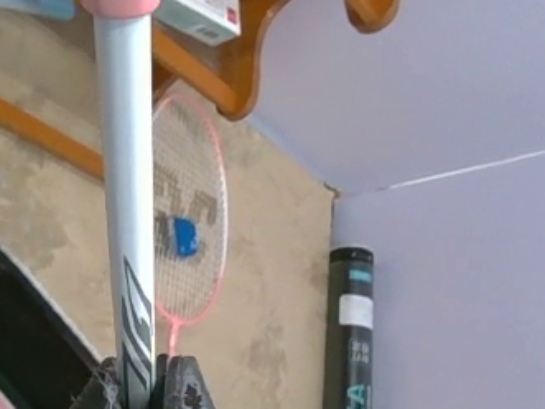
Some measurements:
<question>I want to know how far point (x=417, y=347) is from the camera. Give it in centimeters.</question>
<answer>99.7 cm</answer>
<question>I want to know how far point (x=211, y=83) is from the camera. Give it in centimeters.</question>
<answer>61.4 cm</answer>
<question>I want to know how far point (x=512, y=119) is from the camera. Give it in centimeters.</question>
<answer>94.0 cm</answer>
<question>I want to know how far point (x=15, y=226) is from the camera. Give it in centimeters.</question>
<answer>59.8 cm</answer>
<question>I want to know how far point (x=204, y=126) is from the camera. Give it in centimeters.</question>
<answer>85.8 cm</answer>
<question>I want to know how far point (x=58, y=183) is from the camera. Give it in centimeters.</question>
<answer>64.9 cm</answer>
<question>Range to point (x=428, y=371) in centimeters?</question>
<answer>97.4 cm</answer>
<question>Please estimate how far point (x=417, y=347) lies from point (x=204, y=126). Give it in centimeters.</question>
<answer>42.9 cm</answer>
